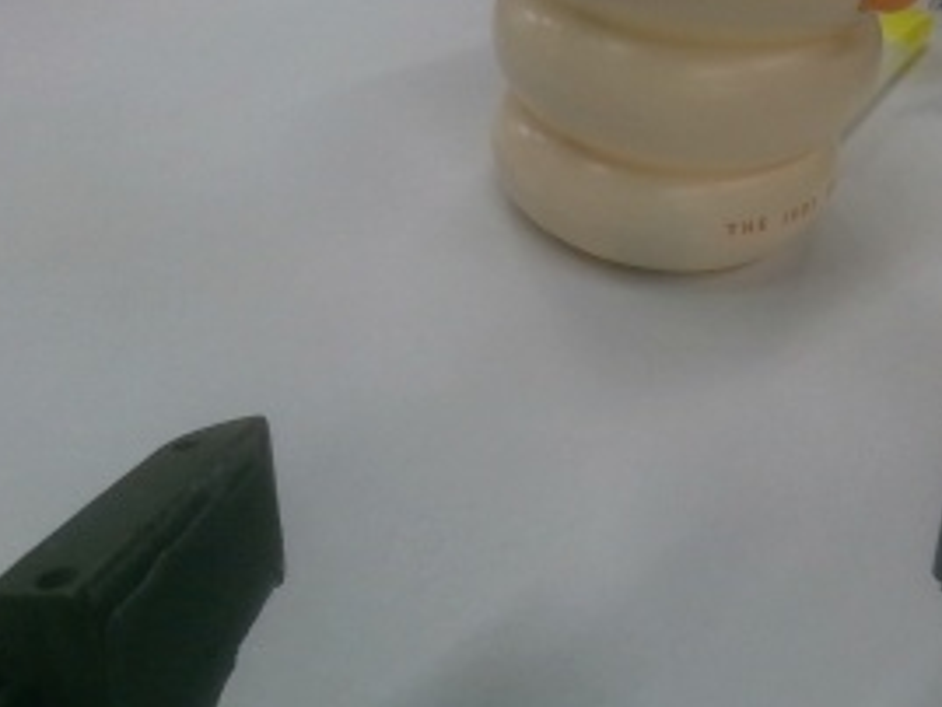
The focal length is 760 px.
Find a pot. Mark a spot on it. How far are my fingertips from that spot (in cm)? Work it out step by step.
Where the fingertips would meet: pixel (598, 453), depth: about 11.4 cm
Pot: pixel (684, 131), depth: about 17.7 cm
Ahead = object depth - fingertip depth = 17.7 - 11.4 = 6.3 cm
Right of the fingertips: about 2.6 cm
Down from the fingertips: about -7.1 cm
Straight-line distance = sqrt(ahead^2 + right^2 + down^2) = sqrt(6.3^2 + 2.6^2 + (-7.1)^2) = 9.8 cm
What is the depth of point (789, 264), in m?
0.225
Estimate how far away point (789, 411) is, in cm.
18.7
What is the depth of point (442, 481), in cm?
16.8
